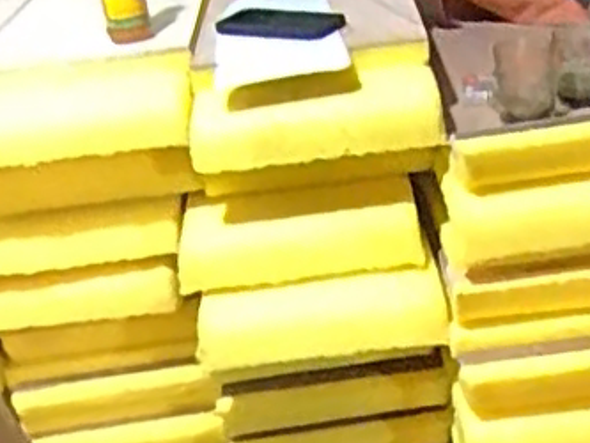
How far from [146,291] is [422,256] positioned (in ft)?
1.239

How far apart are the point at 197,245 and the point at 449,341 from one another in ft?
1.131

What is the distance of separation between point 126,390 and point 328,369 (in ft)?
0.973

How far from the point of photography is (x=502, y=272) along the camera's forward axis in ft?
3.832

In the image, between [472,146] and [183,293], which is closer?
[472,146]

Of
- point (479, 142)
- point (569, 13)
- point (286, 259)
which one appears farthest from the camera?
point (569, 13)

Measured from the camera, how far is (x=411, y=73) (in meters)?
1.214

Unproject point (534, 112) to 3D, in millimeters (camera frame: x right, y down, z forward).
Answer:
(297, -136, 1231)

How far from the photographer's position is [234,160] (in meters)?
1.207

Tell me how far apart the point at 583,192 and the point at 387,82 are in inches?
10.63

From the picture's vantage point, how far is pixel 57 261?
135.8cm

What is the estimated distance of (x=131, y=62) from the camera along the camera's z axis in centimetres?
131.1

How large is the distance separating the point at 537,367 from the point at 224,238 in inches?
16.65

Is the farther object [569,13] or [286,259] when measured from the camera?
[569,13]

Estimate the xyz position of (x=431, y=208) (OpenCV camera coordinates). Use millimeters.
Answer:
(164, -16, 1196)

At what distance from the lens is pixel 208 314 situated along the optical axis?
1.282 metres

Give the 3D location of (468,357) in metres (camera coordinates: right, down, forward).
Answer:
(0.208, 0.162, 1.185)

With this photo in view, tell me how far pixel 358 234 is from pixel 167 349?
1.054ft

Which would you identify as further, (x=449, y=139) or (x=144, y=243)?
(x=144, y=243)

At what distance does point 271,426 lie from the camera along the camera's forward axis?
1.348 m

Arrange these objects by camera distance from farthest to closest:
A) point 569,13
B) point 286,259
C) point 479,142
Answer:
point 569,13
point 286,259
point 479,142

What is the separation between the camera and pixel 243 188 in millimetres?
1259

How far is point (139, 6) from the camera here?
1.331 m
